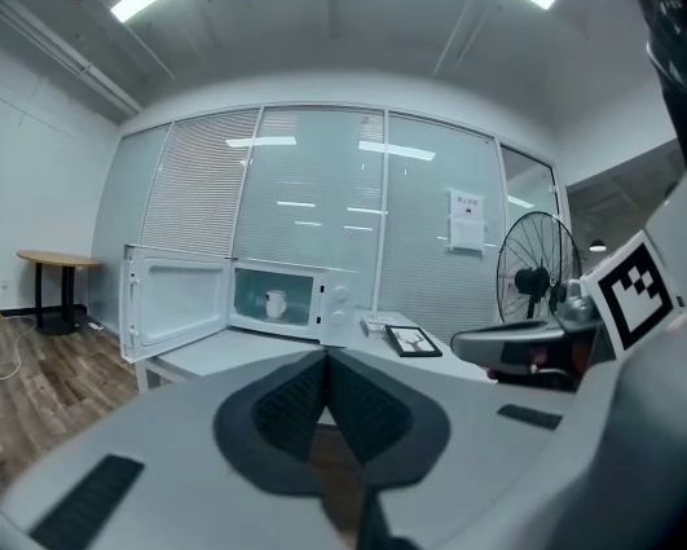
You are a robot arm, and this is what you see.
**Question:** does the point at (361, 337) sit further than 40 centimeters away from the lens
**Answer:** Yes.

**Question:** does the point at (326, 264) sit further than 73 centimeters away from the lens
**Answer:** Yes.

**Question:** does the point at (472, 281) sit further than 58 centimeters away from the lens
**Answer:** Yes.

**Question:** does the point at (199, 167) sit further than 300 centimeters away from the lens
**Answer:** No.

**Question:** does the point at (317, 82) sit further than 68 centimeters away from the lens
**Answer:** Yes.

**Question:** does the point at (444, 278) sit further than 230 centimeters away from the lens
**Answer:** No.

